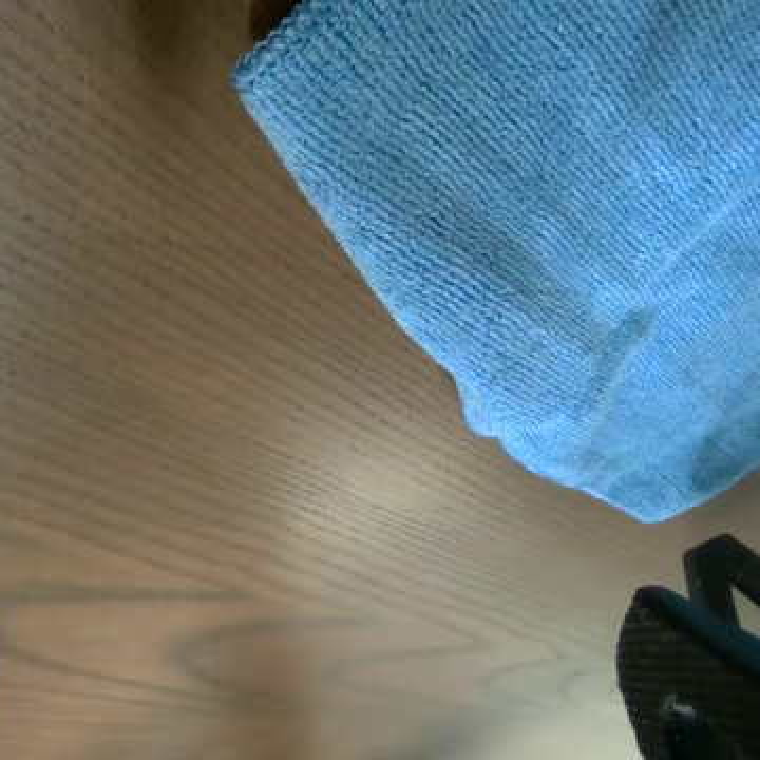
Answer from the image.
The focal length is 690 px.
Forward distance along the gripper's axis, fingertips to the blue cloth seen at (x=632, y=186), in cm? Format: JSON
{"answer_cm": 10.6}
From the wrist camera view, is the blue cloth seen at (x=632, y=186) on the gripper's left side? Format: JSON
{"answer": false}
